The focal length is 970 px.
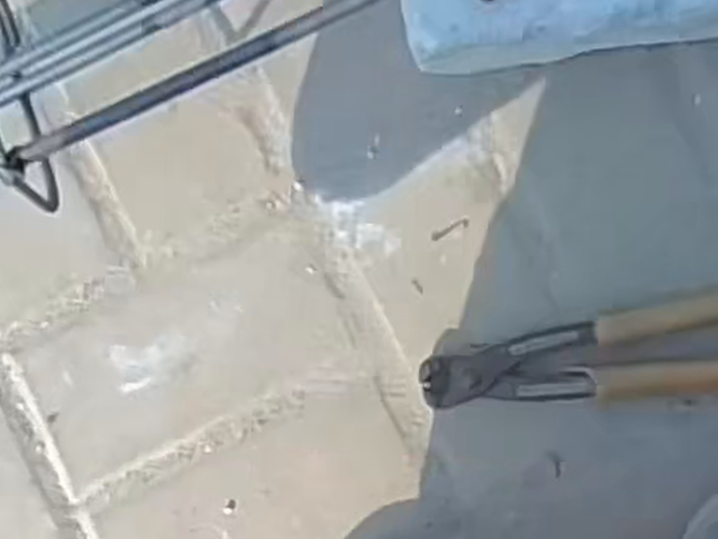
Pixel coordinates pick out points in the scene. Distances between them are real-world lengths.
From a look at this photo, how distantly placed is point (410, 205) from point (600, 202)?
0.345 feet

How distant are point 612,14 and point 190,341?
0.293 meters

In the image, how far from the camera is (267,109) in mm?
564

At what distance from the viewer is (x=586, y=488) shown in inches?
20.85

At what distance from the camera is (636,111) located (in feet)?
1.736

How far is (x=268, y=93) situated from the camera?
56.3 cm

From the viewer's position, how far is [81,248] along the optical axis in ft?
1.912

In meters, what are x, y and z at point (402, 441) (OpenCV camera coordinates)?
(0.025, 0.097, 0.547)

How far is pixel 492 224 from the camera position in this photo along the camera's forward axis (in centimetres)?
54.0

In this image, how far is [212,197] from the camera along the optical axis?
569 millimetres

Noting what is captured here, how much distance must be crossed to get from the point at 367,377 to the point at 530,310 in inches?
3.91

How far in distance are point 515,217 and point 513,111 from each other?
0.058 m

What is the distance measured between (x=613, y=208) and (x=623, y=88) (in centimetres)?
6.5

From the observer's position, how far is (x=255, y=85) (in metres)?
0.563

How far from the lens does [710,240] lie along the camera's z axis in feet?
1.731

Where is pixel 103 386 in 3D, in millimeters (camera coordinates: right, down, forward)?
(-152, 69, 578)

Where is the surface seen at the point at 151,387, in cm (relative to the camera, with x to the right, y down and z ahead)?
(-12.2, 6.9, 57.2)

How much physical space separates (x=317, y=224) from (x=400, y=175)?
55 mm
